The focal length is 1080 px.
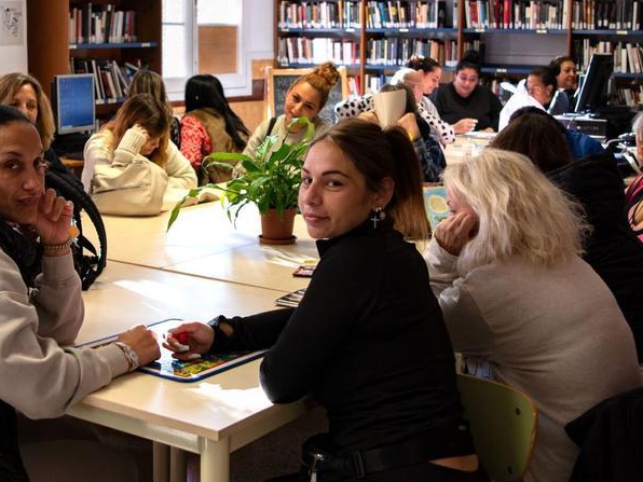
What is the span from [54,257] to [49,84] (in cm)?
549

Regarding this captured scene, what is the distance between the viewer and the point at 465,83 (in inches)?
323

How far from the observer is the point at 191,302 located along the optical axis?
2692 millimetres

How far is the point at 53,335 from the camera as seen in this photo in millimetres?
2242

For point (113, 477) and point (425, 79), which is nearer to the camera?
point (113, 477)

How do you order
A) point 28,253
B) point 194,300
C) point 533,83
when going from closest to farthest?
point 28,253, point 194,300, point 533,83

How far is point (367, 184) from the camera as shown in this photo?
2150mm

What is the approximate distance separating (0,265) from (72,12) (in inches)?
233

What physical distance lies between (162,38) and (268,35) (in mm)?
1814

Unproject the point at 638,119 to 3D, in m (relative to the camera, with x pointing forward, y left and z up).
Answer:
(4.08, -1.16, 0.45)

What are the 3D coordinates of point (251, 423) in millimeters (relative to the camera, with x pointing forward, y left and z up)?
(1919, 124, -324)

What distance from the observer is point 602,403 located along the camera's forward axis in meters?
2.08

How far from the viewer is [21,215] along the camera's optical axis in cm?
210

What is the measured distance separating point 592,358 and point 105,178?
219 cm

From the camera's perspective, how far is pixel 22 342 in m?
1.86

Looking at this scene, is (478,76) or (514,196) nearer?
(514,196)

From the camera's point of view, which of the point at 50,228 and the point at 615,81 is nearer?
the point at 50,228

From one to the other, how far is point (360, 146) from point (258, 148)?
1346mm

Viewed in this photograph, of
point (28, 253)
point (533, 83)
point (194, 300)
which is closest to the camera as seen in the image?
point (28, 253)

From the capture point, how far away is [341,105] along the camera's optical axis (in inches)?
237

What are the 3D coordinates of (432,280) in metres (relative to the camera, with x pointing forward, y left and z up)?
(2.64, -0.27, -0.10)

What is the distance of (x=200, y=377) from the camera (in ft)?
6.89

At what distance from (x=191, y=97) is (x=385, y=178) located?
374 cm
